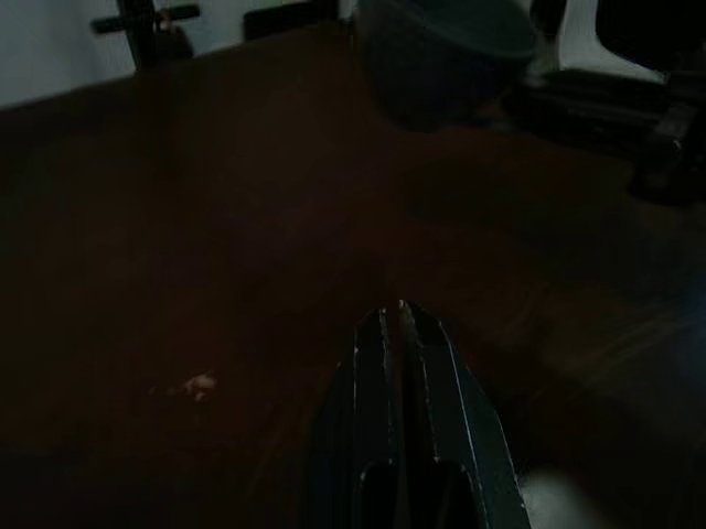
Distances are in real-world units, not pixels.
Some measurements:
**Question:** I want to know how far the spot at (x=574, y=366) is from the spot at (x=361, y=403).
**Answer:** Around 189 mm

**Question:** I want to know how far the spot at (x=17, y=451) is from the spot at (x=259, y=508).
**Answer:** Around 109 mm

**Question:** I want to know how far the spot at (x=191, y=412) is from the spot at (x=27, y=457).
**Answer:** Around 67 mm

